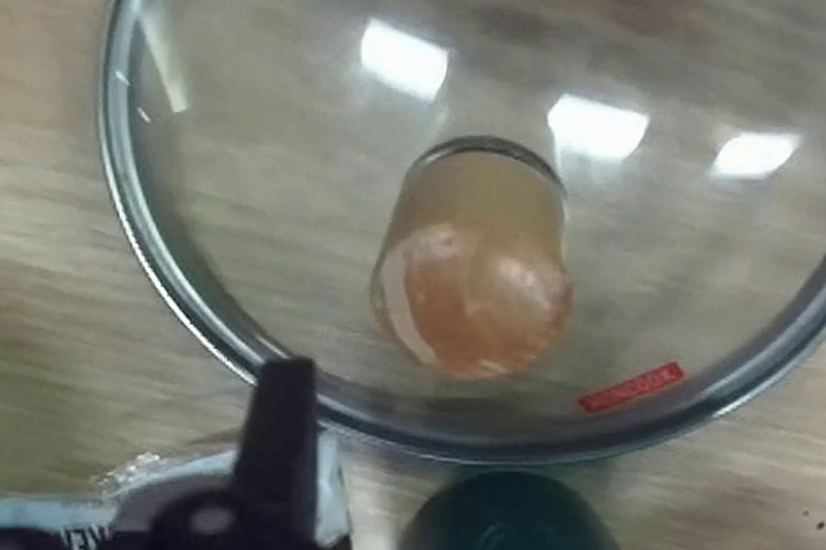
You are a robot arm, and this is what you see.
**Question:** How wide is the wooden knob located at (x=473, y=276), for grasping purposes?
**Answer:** 4 centimeters.

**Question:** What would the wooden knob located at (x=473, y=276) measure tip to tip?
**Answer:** 5 centimeters.

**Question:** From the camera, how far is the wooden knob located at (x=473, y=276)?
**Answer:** 22 centimeters.

